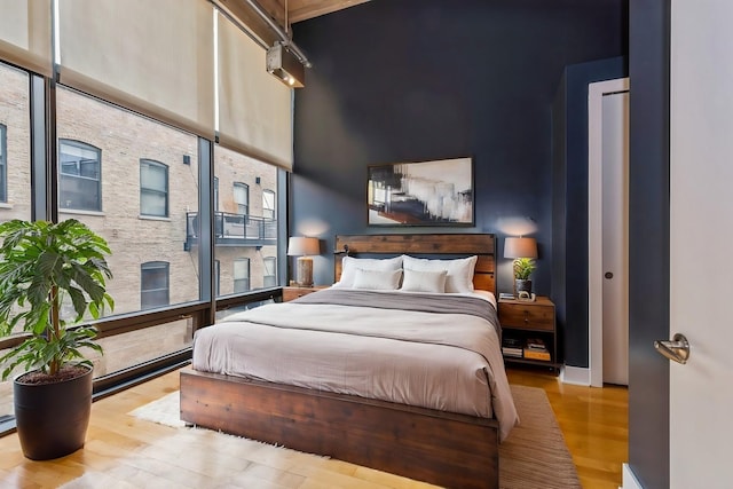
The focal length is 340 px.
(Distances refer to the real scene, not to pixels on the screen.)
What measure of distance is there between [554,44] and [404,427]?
4.01 m

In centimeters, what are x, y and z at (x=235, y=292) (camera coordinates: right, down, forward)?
(-157, 58, 411)

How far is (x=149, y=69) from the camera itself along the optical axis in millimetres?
2854

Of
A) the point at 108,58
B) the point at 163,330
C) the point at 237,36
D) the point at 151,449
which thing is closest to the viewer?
the point at 151,449

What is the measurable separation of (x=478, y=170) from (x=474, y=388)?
288 centimetres

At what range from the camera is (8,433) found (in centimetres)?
212

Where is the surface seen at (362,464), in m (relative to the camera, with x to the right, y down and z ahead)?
(-0.02, 1.17, 1.83)

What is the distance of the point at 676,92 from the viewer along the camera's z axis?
1.09 m

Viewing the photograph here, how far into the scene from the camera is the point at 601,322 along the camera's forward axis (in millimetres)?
2924

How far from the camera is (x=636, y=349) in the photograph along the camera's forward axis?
5.14ft

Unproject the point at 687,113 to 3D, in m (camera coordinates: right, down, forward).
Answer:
(0.95, -0.39, 1.01)

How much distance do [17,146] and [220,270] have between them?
1958mm

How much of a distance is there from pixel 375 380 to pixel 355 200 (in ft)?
9.97

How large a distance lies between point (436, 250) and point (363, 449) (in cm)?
258

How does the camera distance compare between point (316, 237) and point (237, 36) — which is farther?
point (316, 237)

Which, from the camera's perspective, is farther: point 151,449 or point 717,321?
point 151,449

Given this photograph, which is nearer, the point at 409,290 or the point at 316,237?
the point at 409,290

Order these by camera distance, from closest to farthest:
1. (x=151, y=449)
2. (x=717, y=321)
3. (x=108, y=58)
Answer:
1. (x=717, y=321)
2. (x=151, y=449)
3. (x=108, y=58)

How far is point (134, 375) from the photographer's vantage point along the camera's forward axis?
2.94m

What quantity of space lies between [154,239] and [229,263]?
95 centimetres

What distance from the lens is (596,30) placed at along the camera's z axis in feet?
11.4

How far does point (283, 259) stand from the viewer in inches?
194

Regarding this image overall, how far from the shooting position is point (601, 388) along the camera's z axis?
2869mm
